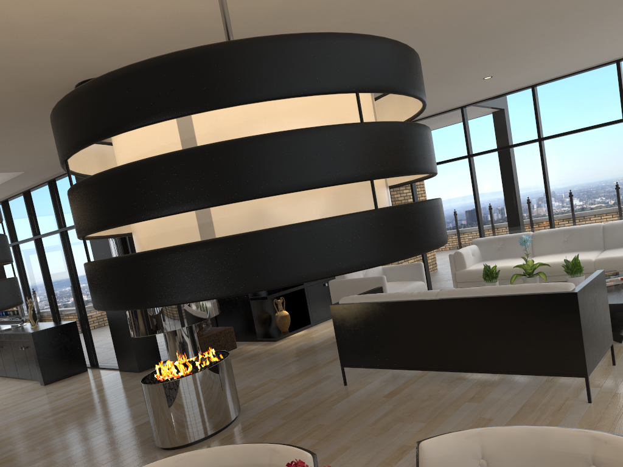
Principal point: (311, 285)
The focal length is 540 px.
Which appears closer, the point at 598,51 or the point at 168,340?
the point at 168,340

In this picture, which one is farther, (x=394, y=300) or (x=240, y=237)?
(x=394, y=300)

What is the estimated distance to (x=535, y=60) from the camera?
563 cm

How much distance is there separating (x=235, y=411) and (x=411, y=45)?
330 centimetres

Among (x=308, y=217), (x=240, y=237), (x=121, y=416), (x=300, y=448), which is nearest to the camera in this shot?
(x=240, y=237)

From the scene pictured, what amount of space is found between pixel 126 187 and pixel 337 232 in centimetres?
24

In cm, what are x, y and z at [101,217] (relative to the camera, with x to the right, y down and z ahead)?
(-24, -8, 63)

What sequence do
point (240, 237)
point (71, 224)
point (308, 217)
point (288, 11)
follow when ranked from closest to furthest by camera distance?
1. point (240, 237)
2. point (308, 217)
3. point (288, 11)
4. point (71, 224)

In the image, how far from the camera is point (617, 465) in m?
1.35

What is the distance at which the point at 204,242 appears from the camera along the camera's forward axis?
0.57m

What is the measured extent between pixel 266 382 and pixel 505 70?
421cm

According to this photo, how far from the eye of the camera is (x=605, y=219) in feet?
22.4

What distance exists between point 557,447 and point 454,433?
275 mm

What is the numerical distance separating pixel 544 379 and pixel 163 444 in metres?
2.92

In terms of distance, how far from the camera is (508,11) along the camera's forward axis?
3.91m

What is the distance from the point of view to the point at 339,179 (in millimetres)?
586

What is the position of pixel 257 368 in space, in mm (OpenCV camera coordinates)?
(-614, 939, 6057)

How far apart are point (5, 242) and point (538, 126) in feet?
23.7

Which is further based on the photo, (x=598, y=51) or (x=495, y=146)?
(x=495, y=146)

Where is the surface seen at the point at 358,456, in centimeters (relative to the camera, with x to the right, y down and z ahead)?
(30, 108, 336)

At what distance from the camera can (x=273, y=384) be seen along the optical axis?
529 cm

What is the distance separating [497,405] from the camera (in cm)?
376

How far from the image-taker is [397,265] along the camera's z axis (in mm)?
7104
